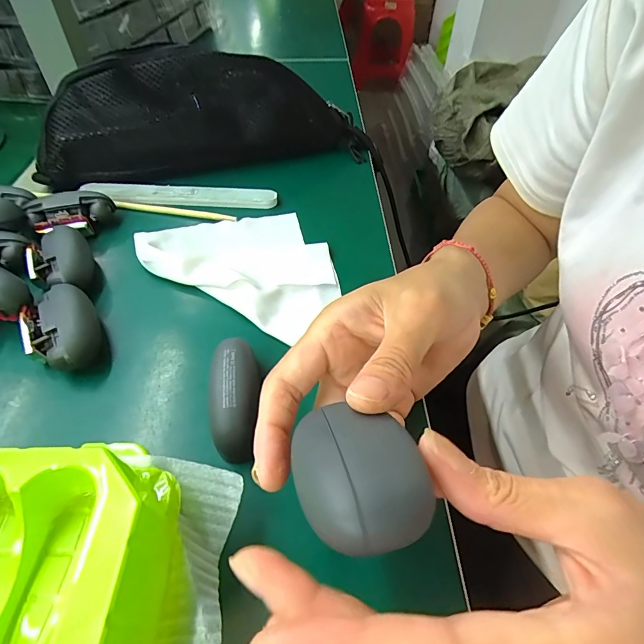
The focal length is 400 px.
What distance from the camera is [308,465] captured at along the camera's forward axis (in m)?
0.139

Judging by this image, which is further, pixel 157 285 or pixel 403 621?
pixel 157 285

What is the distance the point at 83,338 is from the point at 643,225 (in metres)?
0.308

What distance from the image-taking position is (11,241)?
0.285 m

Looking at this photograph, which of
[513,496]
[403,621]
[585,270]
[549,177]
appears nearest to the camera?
[403,621]

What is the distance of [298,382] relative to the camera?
0.177 metres

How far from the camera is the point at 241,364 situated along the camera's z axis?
212 millimetres

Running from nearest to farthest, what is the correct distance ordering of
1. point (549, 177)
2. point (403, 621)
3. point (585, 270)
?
point (403, 621)
point (585, 270)
point (549, 177)

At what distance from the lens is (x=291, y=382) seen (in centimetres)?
17.6

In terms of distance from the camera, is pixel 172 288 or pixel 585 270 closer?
pixel 585 270

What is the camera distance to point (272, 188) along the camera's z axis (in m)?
0.360

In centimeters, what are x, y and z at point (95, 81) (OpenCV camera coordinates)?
(-19.3, -20.4, 34.1)

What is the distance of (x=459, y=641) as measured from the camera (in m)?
0.095

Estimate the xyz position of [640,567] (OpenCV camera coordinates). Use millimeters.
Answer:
(89, 69, 112)

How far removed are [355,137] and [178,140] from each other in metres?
0.176

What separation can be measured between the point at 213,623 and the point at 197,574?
0.059 ft

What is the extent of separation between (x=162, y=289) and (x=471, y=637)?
0.261m

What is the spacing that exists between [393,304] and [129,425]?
0.156 m

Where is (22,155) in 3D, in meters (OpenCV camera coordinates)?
(-0.421, -0.233, 0.563)

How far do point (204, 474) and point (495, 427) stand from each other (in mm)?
264

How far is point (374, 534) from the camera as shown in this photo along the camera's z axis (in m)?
0.112

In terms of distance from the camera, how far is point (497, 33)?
4.429 ft

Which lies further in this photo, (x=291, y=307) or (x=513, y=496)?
(x=291, y=307)
